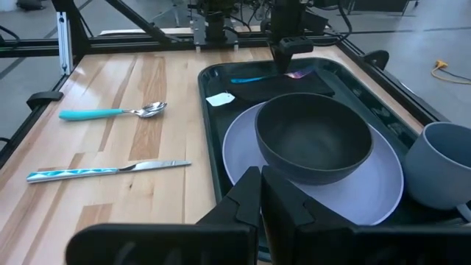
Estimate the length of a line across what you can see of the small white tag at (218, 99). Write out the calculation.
Real span ≈ 4.9 cm
Endpoints: (209, 103), (232, 95)
Apparent span = √((232 - 209)² + (103 - 95)²) = 24 px
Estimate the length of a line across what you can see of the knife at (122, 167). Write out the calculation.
Real span ≈ 22.3 cm
Endpoints: (26, 178), (186, 160)
Apparent span = √((186 - 26)² + (178 - 160)²) = 161 px
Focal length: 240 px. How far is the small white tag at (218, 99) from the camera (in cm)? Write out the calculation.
Distance from the camera = focal length · real span / apparent span = 240 · 4.9 / 24 = 49.0 cm
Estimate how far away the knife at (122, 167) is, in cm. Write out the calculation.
Distance from the camera = focal length · real span / apparent span = 240 · 22.3 / 161 = 33.2 cm
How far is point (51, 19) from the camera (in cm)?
321.4
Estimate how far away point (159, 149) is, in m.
0.393
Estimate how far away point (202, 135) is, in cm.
41.7
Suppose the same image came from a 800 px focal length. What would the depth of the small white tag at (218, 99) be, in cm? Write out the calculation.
Distance from the camera = focal length · real span / apparent span = 800 · 4.9 / 24 = 163.3 cm
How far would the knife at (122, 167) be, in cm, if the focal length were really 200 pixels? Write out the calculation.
Distance from the camera = focal length · real span / apparent span = 200 · 22.3 / 161 = 27.7 cm
